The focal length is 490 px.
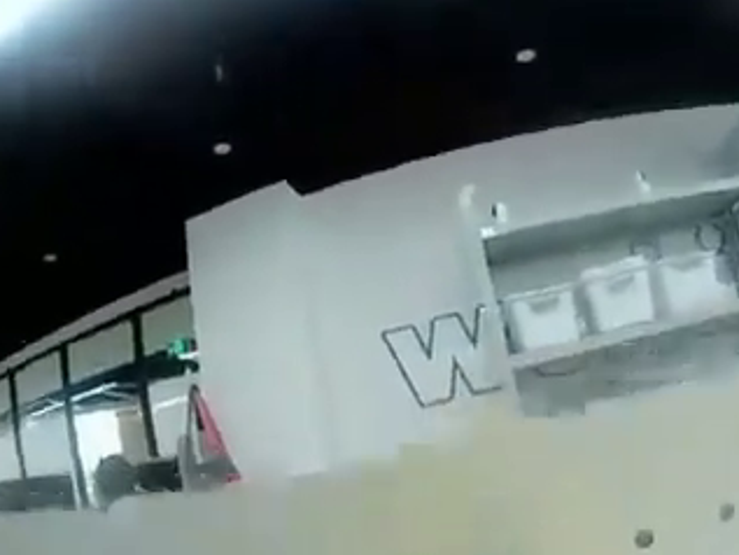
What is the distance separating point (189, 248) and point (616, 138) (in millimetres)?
2720

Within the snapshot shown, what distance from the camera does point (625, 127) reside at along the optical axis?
2.649 meters

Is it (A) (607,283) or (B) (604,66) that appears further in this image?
(B) (604,66)

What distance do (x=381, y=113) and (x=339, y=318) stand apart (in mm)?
1164

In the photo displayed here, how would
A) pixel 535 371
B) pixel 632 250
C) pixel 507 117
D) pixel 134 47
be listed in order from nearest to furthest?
pixel 134 47
pixel 535 371
pixel 632 250
pixel 507 117

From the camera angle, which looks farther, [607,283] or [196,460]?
[196,460]

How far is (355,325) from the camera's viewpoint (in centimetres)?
279.4

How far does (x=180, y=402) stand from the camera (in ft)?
12.064

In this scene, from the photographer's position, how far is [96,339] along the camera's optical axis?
4.093 metres

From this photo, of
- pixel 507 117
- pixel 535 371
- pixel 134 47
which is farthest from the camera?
pixel 507 117

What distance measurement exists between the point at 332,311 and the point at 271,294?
369mm

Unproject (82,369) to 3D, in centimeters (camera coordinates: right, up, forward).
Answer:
(-277.6, -73.3, 408.9)

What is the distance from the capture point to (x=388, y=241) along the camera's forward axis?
113.03 inches

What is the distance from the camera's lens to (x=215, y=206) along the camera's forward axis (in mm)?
3089

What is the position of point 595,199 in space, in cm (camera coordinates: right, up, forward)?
(126.3, 48.1, 259.5)

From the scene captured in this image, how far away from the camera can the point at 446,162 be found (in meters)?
2.899

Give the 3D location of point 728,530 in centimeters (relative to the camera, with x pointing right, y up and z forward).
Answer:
(9.7, -6.8, 9.6)

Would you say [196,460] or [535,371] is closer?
[535,371]

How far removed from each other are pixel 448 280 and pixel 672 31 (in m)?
1.873

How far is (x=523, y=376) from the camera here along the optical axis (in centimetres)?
216.9

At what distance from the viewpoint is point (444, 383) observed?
2589 mm

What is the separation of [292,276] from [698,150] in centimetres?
257.1

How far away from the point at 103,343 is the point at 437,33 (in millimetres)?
3751
